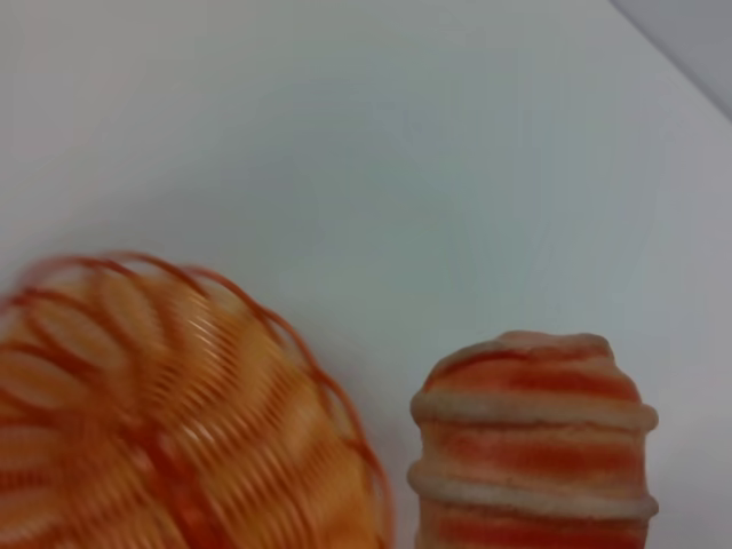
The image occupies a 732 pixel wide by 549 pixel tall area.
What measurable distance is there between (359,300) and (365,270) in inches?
0.63

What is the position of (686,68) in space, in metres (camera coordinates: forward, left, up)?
(0.389, -0.174, 0.116)

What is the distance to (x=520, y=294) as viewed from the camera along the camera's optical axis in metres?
0.341

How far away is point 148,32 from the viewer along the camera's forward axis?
0.385 metres

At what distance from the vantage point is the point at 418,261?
34.4 cm

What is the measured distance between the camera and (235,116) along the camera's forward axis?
14.51 inches

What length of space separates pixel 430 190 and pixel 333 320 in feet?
0.287

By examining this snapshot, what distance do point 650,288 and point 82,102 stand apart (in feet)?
1.002

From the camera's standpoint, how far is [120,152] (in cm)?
35.5

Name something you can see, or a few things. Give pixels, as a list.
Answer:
- basket (173, 424)

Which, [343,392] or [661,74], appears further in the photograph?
[661,74]

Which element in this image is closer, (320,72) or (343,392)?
(343,392)

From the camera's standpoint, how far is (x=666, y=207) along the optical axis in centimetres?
36.4

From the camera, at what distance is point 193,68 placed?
0.378m

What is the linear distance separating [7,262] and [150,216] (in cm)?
6.8

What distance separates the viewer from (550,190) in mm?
364

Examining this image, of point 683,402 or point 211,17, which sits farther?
point 211,17

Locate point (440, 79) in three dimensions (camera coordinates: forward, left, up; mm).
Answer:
(386, -37, 109)
